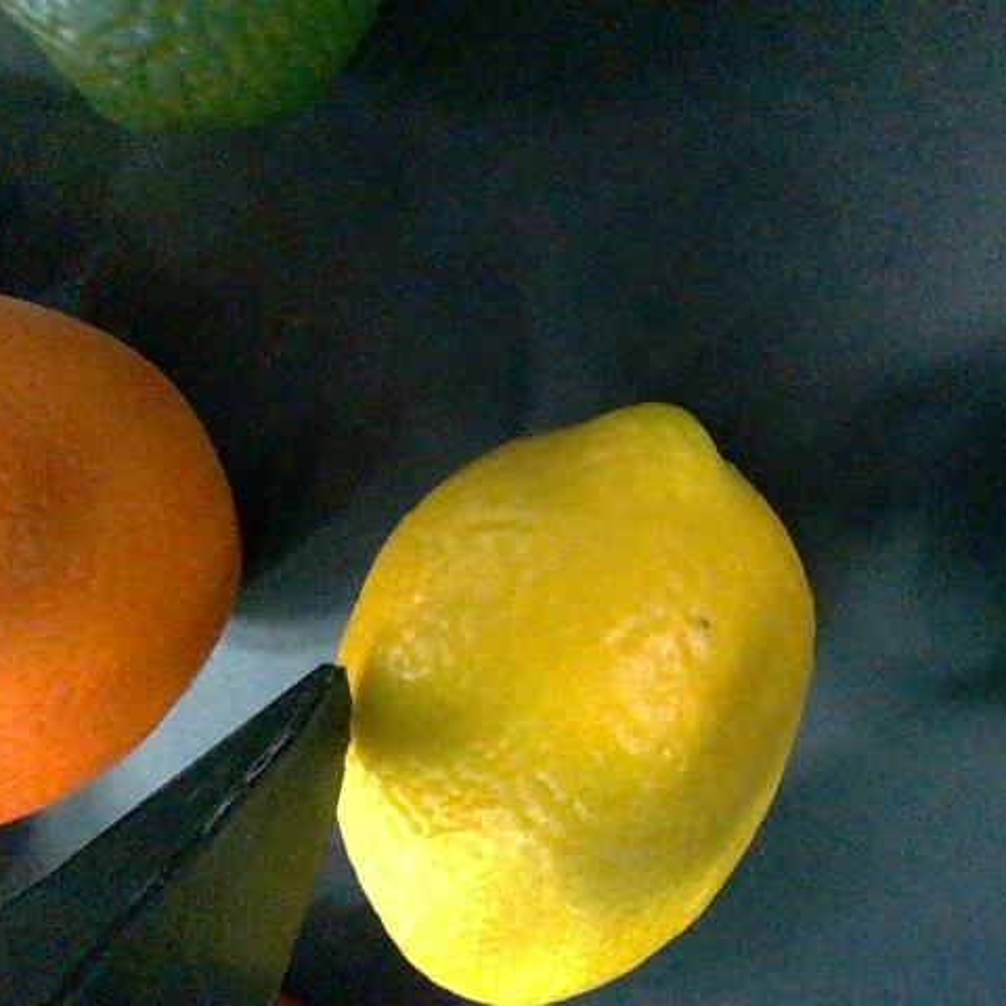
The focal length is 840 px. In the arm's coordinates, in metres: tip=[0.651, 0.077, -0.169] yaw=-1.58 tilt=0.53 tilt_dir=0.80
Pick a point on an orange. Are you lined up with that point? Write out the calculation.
Orange: pixel (53, 569)
Where the gripper would land: (682, 700)
Error right in the image ≈ -0.091 m
Error up in the image ≈ 0.009 m
Image right, in the arm's axes = (cos(yaw), sin(yaw)) = (cos(-1.58), sin(-1.58)) = (-0.009, -1.000)
Image up, in the arm's axes = (-sin(yaw), cos(yaw)) = (1.000, -0.009)
Move = error right × image right + error up × image up = -0.091 × (-0.009, -1.000) + 0.009 × (1.000, -0.009) = (0.010, 0.091) m
Goal = tip + move = (0.651, 0.077) + (0.010, 0.091) = (0.661, 0.168) m
Length of the move = √(0.010² + 0.091²) = 0.092 m
Lined up (within 0.02 m)? 0.092 ≥ 0.02, so no
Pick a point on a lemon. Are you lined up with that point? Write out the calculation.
Lemon: pixel (573, 703)
Where the gripper would land: (682, 700)
Error right in the image ≈ -0.009 m
Error up in the image ≈ 0.003 m
Image right, in the arm's axes = (cos(yaw), sin(yaw)) = (cos(-1.58), sin(-1.58)) = (-0.009, -1.000)
Image up, in the arm's axes = (-sin(yaw), cos(yaw)) = (1.000, -0.009)
Move = error right × image right + error up × image up = -0.009 × (-0.009, -1.000) + 0.003 × (1.000, -0.009) = (0.003, 0.009) m
Goal = tip + move = (0.651, 0.077) + (0.003, 0.009) = (0.654, 0.086) m
Length of the move = √(0.003² + 0.009²) = 0.009 m
Lined up (within 0.02 m)? 0.009 < 0.02, so yes
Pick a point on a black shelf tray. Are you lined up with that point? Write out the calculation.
Black shelf tray: pixel (950, 317)
Where the gripper would land: (682, 700)
Error right in the image ≈ 0.025 m
Error up in the image ≈ 0.048 m
Image right, in the arm's axes = (cos(yaw), sin(yaw)) = (cos(-1.58), sin(-1.58)) = (-0.009, -1.000)
Image up, in the arm's axes = (-sin(yaw), cos(yaw)) = (1.000, -0.009)
Move = error right × image right + error up × image up = 0.025 × (-0.009, -1.000) + 0.048 × (1.000, -0.009) = (0.048, -0.025) m
Goal = tip + move = (0.651, 0.077) + (0.048, -0.025) = (0.699, 0.052) m
Length of the move = √(0.048² + (-0.025)²) = 0.054 m
Lined up (within 0.02 m)? 0.054 ≥ 0.02, so no
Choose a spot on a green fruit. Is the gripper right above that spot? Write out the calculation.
Green fruit: pixel (179, 51)
Where the gripper would land: (682, 700)
Error right in the image ≈ -0.071 m
Error up in the image ≈ 0.079 m
Image right, in the arm's axes = (cos(yaw), sin(yaw)) = (cos(-1.58), sin(-1.58)) = (-0.009, -1.000)
Image up, in the arm's axes = (-sin(yaw), cos(yaw)) = (1.000, -0.009)
Move = error right × image right + error up × image up = -0.071 × (-0.009, -1.000) + 0.079 × (1.000, -0.009) = (0.080, 0.070) m
Goal = tip + move = (0.651, 0.077) + (0.080, 0.070) = (0.731, 0.147) m
Length of the move = √(0.080² + 0.070²) = 0.106 m
Lined up (within 0.02 m)? 0.106 ≥ 0.02, so no
